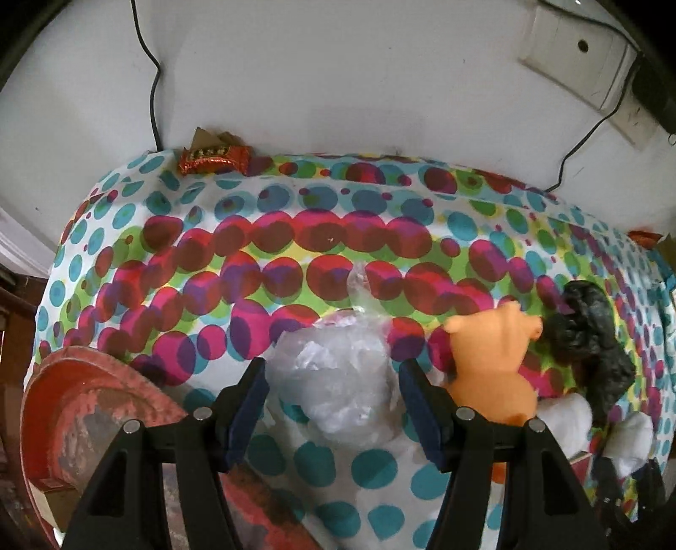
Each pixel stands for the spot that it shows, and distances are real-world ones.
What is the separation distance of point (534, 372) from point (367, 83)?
0.22m

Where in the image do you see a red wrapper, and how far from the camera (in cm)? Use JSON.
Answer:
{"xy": [213, 158], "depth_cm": 17.8}

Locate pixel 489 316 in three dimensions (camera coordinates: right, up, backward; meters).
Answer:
(0.069, -0.011, -0.099)

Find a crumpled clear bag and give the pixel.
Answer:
[338,380]

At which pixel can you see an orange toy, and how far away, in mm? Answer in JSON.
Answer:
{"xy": [492, 363], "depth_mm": 92}

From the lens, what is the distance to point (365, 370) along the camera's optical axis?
10.1 centimetres

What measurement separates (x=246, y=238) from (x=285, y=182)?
0.183 feet

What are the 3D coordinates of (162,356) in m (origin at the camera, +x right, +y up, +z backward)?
(-0.110, -0.041, -0.137)

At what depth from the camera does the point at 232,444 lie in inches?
2.55

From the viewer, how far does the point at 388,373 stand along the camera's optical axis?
107 mm

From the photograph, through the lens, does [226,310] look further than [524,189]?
No

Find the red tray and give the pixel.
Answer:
(58, 393)

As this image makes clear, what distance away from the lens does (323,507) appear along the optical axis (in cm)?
9.5

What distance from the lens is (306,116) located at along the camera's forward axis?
166 mm

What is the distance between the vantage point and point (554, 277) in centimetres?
15.1

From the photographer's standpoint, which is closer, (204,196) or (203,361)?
(203,361)

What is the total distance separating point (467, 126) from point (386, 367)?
183mm

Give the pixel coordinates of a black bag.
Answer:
(592, 334)

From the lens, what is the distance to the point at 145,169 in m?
0.17

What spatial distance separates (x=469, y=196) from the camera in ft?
0.58

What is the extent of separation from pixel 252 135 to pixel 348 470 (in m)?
0.25

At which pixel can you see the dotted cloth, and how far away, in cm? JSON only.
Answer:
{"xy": [295, 236], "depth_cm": 16.5}

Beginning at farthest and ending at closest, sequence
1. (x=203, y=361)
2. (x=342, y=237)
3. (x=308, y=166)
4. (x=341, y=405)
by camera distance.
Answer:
(x=308, y=166) → (x=342, y=237) → (x=203, y=361) → (x=341, y=405)
